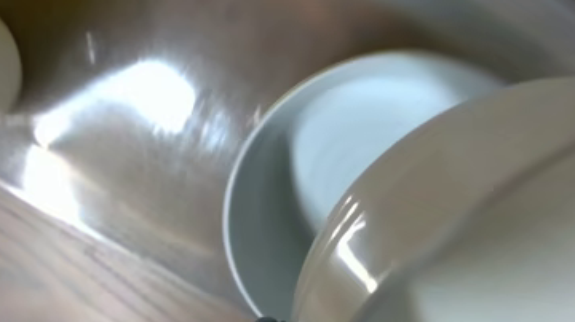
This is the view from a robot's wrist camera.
Tell me the distance between the surface at [283, 3] and the surface at [123, 7]. [millimeters]
Answer: I'd say 67 mm.
Is the gap between the camera and the surface at [283, 3] smaller than 100 mm? Return a boolean.
Answer: False
Is the surface at [128, 157] nearer than 400 mm to the camera or not? Return a boolean.
Answer: True
What depth does the camera see the surface at [123, 7] at in millimeters?
Answer: Around 219 mm.
Distance of the surface at [262, 184] from the lens in millimeters?
Answer: About 218 mm from the camera.
depth from camera for the surface at [83, 139]
[millimeters]
Answer: Looks like 234 mm.
What is the depth value of the surface at [491, 271] in millimeters?
Answer: I'd say 119 mm.
From the camera, how far is the surface at [433, 75] in millimeters?
Answer: 219 mm, roughly.
